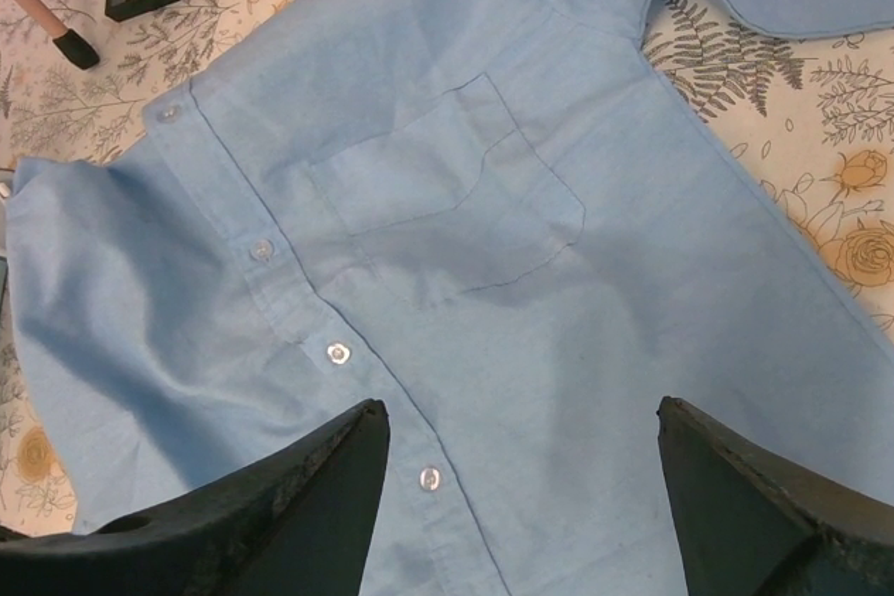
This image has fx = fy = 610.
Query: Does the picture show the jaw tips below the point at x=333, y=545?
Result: No.
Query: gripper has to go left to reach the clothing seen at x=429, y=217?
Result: Yes
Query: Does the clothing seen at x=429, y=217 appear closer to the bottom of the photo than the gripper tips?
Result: No.
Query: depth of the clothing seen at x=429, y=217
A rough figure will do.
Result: From the viewpoint of this photo, the clothing seen at x=429, y=217 is 0.34 m away.
